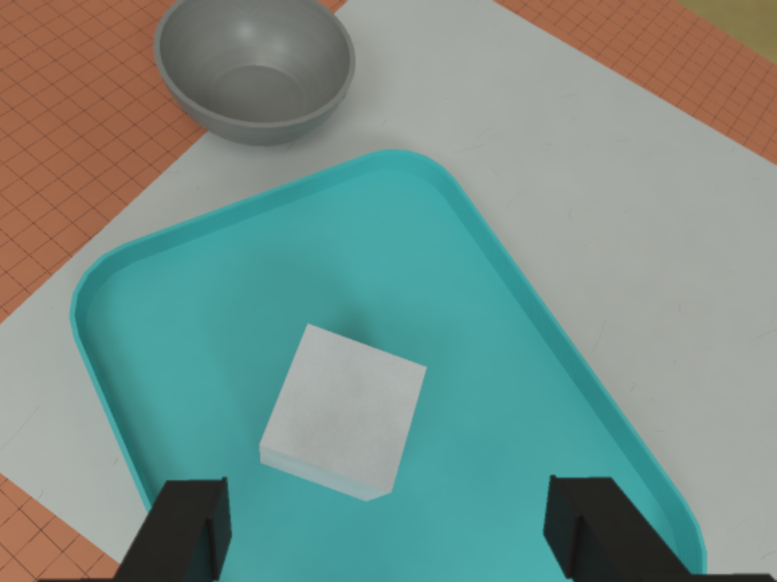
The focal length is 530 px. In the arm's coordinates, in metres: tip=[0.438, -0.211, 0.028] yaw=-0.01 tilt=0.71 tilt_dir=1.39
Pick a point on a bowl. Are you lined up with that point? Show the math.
Bowl: at (255, 66)
Where the gripper would land, going straight down: (334, 519)
Offset right in the image ≈ -0.048 m
Offset up in the image ≈ 0.255 m
Image right, in the arm's axes = (cos(yaw), sin(yaw)) = (cos(-0.01), sin(-0.01)) = (1.000, -0.010)
Image up, in the arm's axes = (-sin(yaw), cos(yaw)) = (0.010, 1.000)
Move = offset right × image right + offset up × image up = -0.048 × (1.000, -0.010) + 0.255 × (0.010, 1.000) = (-0.045, 0.255) m
New position = tip + move = (0.438, -0.211) + (-0.045, 0.255) = (0.393, 0.044) m
Length of the move = √((-0.045)² + 0.255²) = 0.259 m
Lined up (within 0.02 m)? 0.259 ≥ 0.02, so no
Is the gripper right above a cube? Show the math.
Cube: at (342, 415)
Where the gripper would land, going straight down: (334, 519)
Offset right in the image ≈ -0.002 m
Offset up in the image ≈ 0.034 m
Image right, in the arm's axes = (cos(yaw), sin(yaw)) = (cos(-0.01), sin(-0.01)) = (1.000, -0.010)
Image up, in the arm's axes = (-sin(yaw), cos(yaw)) = (0.010, 1.000)
Move = offset right × image right + offset up × image up = -0.002 × (1.000, -0.010) + 0.034 × (0.010, 1.000) = (-0.002, 0.034) m
New position = tip + move = (0.438, -0.211) + (-0.002, 0.034) = (0.436, -0.177) m
Length of the move = √((-0.002)² + 0.034²) = 0.034 m
Lined up (within 0.02 m)? 0.034 ≥ 0.02, so no
